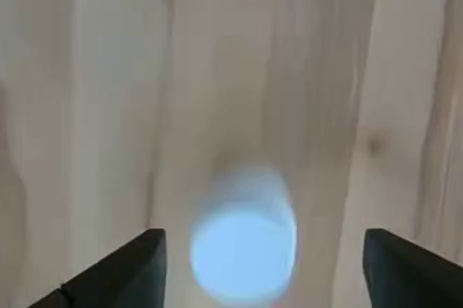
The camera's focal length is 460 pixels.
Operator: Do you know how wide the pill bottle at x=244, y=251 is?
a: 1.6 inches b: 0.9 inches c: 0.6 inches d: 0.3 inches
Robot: a
